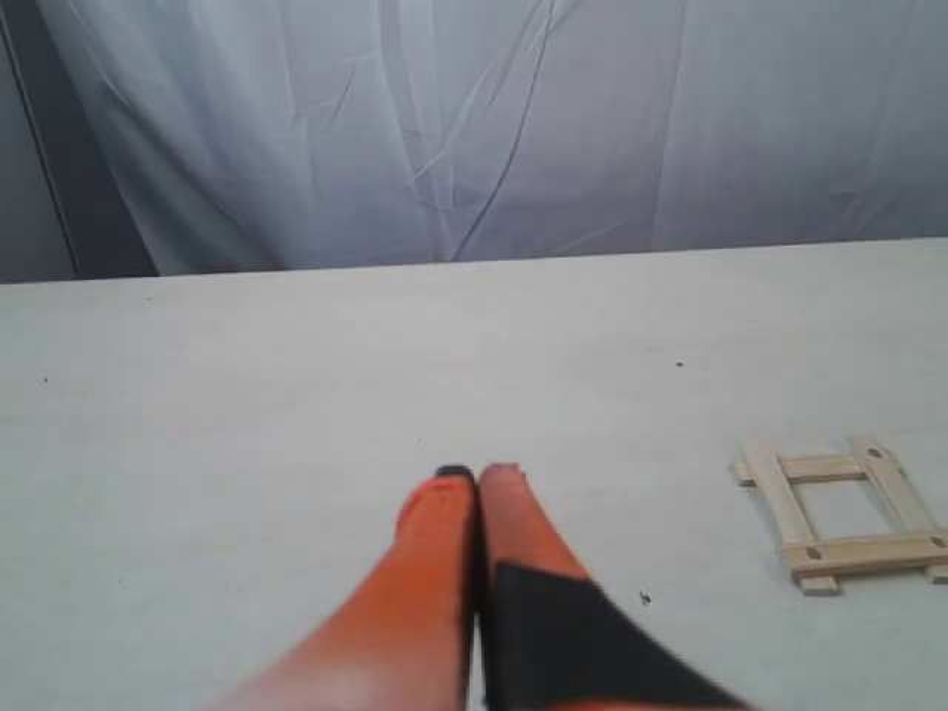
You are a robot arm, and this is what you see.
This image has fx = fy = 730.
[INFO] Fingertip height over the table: 9.7 inches.
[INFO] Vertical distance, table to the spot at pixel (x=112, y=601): 0.0 inches.
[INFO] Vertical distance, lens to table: 13.3 inches.
